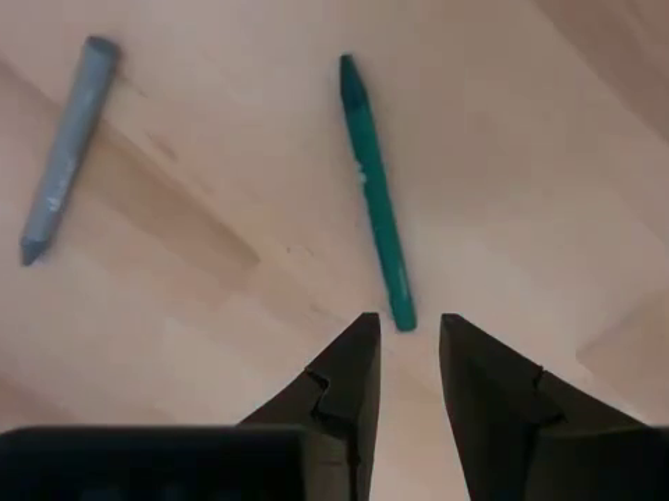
(1) Which one, the grey crayon at (62, 145) or the green crayon at (375, 188), is not the rightmost of the two?
Solution: the grey crayon
(2) With the camera looking straight north, which compass direction, east or west, leads from the green crayon at (375, 188) toward the grey crayon at (62, 145)?
Solution: west
